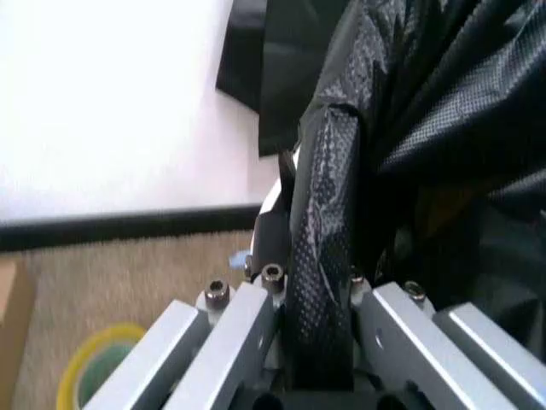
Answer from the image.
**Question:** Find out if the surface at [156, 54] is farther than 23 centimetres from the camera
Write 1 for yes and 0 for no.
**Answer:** 1

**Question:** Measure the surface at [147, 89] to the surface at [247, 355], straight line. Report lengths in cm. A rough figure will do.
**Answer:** 38 centimetres.

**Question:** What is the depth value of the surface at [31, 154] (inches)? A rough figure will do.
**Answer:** 16 inches.

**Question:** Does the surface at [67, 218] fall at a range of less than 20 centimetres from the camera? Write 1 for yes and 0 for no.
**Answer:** 0

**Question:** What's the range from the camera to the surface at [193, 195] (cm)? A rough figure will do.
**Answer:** 51 centimetres.

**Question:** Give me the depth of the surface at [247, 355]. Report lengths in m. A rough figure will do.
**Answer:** 0.07 metres.

